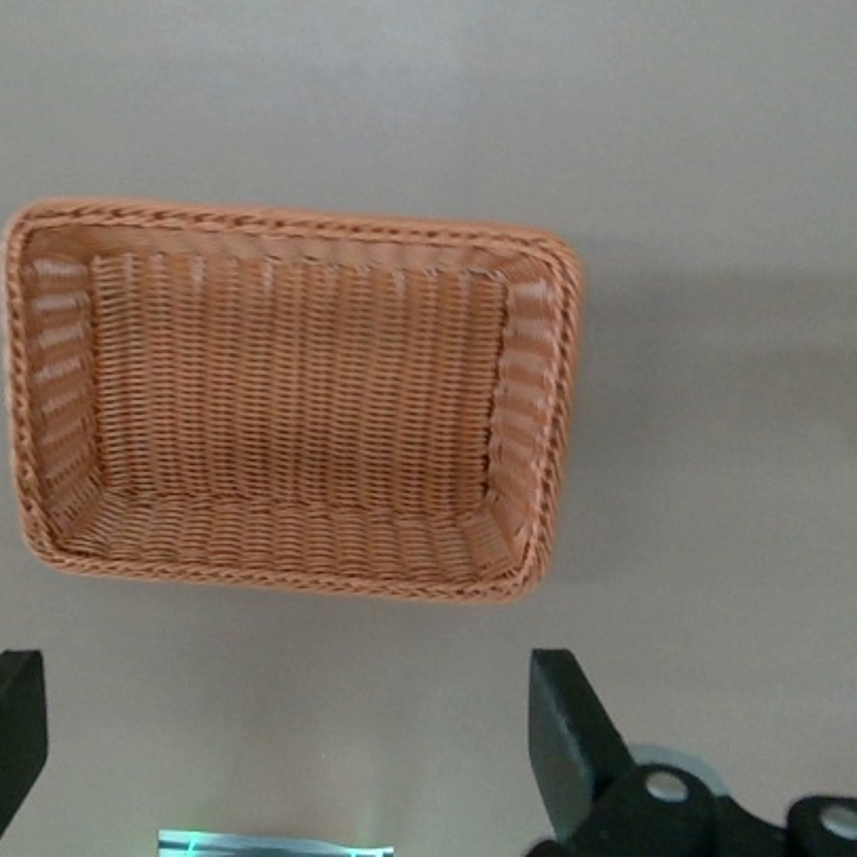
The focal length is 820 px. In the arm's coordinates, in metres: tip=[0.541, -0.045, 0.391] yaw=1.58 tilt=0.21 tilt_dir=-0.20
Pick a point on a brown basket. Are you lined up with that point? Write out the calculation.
Brown basket: pixel (288, 400)
Spot straight below the gripper: (350, 279)
Error right in the image ~ -0.043 m
Error up in the image ~ -0.083 m
Image right, in the arm's axes = (cos(yaw), sin(yaw)) = (cos(1.58), sin(1.58)) = (-0.009, 1.000)
Image up, in the arm's axes = (-sin(yaw), cos(yaw)) = (-1.000, -0.009)
Move = error right * image right + error up * image up = -0.043 * (-0.009, 1.000) + (-0.083) * (-1.000, -0.009) = (0.083, -0.042) m
Target = tip + move = (0.541, -0.045) + (0.083, -0.042) = (0.624, -0.087) m
Length of the move = sqrt(0.083**2 + (-0.042)**2) = 0.093 m
Lined up (within 0.02 m)? 0.093 >= 0.02, so no
